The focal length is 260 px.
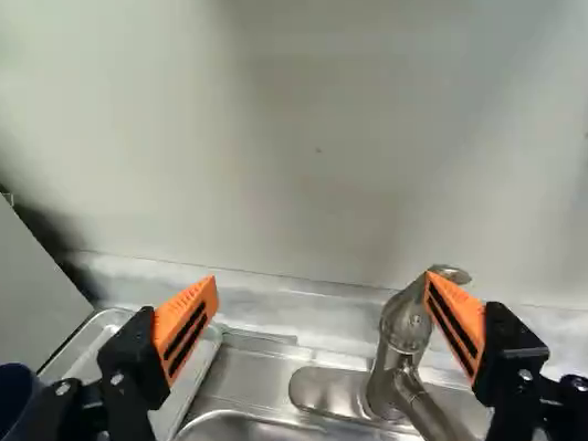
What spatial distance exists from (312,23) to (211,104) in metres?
0.12

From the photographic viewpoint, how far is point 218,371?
1.320 ft

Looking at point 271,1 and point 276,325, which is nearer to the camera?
point 271,1

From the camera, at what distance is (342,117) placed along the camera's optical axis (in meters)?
0.25

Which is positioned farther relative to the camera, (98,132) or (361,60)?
(98,132)

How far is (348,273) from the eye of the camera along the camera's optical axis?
37.7cm

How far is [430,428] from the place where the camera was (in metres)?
0.17

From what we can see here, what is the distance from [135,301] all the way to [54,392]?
0.44 meters

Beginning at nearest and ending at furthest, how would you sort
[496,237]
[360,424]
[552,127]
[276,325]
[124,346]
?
1. [124,346]
2. [552,127]
3. [496,237]
4. [360,424]
5. [276,325]

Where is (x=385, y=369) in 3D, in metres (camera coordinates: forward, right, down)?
(0.267, 0.095, 0.155)

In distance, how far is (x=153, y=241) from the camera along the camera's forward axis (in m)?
0.44

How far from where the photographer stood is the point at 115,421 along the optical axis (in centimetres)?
9.7

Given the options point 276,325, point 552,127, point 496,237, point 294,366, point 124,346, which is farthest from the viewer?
point 276,325

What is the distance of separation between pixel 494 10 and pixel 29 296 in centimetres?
59.7

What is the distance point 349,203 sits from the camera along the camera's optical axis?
1.006 feet

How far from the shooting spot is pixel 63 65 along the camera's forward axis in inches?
11.69

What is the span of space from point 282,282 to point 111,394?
310 millimetres

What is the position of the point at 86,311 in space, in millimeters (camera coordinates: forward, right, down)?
(461, -336, 148)

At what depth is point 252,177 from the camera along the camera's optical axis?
0.32 m

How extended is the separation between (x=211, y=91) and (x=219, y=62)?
0.03m

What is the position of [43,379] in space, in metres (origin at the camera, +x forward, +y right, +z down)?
(0.408, -0.362, 0.231)

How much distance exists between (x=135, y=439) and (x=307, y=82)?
0.26m

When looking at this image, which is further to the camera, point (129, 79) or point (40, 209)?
point (40, 209)
